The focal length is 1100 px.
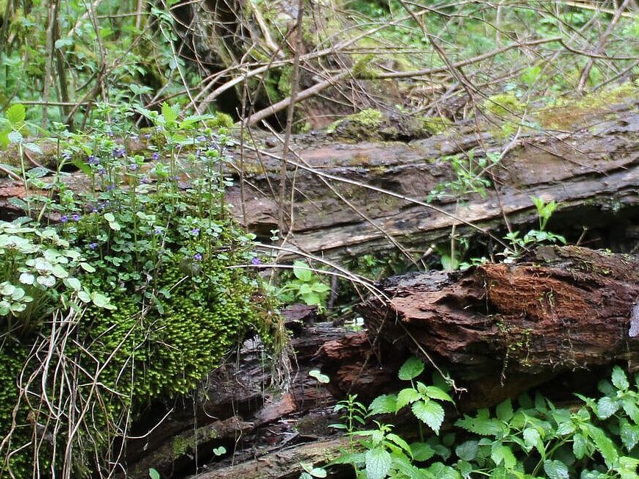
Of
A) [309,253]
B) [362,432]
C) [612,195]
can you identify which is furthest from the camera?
[612,195]

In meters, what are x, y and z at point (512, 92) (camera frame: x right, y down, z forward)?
(0.96, -0.73, 5.42)

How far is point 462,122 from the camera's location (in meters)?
4.95

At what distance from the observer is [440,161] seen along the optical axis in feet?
14.7

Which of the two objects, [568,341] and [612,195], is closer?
[568,341]

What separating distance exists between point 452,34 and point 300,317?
12.5 ft

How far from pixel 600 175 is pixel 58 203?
247cm

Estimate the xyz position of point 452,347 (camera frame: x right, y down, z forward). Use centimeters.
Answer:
(37, 30, 304)

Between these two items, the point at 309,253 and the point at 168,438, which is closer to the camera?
the point at 168,438

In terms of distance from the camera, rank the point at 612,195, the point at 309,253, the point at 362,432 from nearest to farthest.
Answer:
the point at 362,432 → the point at 309,253 → the point at 612,195

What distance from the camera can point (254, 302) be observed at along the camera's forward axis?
302 centimetres

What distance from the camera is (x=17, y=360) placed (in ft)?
8.84

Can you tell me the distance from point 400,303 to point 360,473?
50 cm

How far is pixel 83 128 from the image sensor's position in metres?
4.12

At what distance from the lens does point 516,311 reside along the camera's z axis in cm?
310

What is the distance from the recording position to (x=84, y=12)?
4319mm

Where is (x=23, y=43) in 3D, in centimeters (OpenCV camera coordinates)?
(-154, -103, 573)

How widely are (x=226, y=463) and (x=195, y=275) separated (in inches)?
20.7

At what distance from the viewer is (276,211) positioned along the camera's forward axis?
3.98 metres

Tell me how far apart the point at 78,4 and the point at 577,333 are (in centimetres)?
308

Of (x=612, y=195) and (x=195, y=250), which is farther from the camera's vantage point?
(x=612, y=195)

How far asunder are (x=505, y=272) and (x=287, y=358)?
675mm

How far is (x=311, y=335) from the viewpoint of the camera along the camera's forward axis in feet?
10.9
